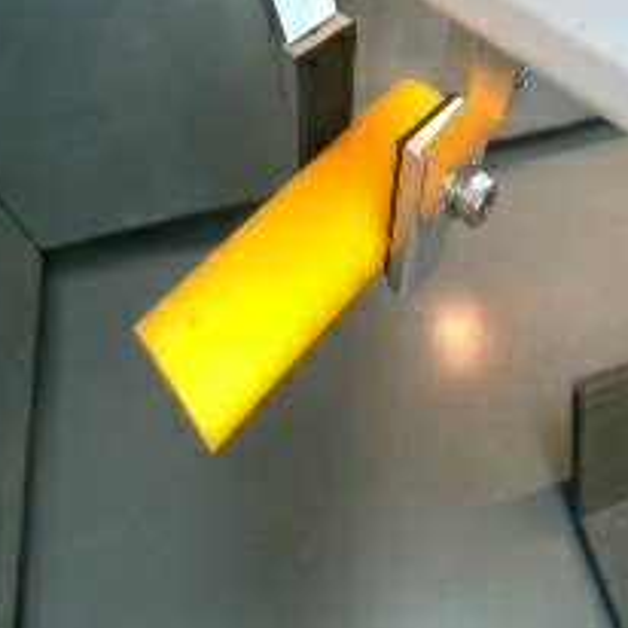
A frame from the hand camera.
- how much deeper in the frame is point (x=217, y=577) than point (x=303, y=294)
Reply in plain English.
- Roughly 52 mm.
- In this picture, how far from the camera is point (x=446, y=443)? Reply in plain English.
- Close to 197 mm.
- Along the viewing direction, how far away is point (x=361, y=22)? Reply in plain English.
- Somewhere near 237 mm.
- What is the depth value of point (x=400, y=599)? Reply in plain English.
- Looks like 172 mm.
